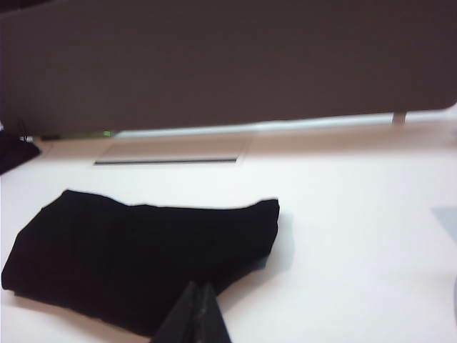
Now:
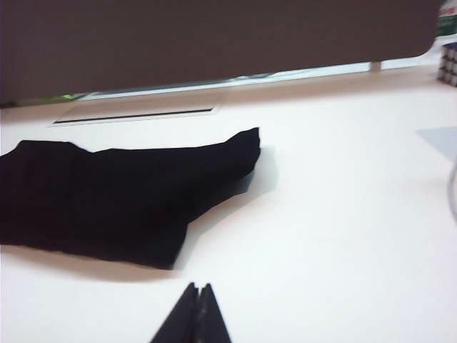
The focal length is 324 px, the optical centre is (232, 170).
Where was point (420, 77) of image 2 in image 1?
[444, 135]
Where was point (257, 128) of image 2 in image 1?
[276, 200]
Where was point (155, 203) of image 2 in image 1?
[180, 285]
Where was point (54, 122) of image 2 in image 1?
[94, 163]
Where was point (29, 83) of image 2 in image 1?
[71, 122]
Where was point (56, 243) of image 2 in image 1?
[96, 313]
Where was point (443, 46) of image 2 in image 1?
out of view
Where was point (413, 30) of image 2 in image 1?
[438, 88]
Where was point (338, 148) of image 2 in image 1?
[353, 222]
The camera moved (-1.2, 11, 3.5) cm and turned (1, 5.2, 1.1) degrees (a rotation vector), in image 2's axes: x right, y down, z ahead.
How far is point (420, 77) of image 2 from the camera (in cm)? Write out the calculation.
Same point in image 1: (444, 135)
Lens distortion: small
With the camera's turn undone = (444, 135) rotated by (-1, -5.2, -1.1) degrees = (403, 139)
Parallax in y = 139 − 77 = 62 px
Pixels from centre = 139 − 170 = -31 px
Depth = (focal length × move down − pixels from centre × move ahead) ÷ parallax = (324 × 11 − (-31) × 3.5) ÷ 62 = (3564 − (-108.5)) ÷ 62 = 3672.5 ÷ 62 = 59.2 cm
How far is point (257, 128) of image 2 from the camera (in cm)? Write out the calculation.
Same point in image 1: (276, 200)
Lens distortion: small
With the camera's turn undone = (276, 200) rotated by (-1, -5.2, -1.1) degrees = (247, 205)
Parallax in y = 205 − 128 = 77 px
Pixels from centre = 205 − 170 = 35 px
Depth = (focal length × move down − pixels from centre × move ahead) ÷ parallax = (324 × 11 − 35 × 3.5) ÷ 77 = (3564 − 122.5) ÷ 77 = 3441.5 ÷ 77 = 44.7 cm
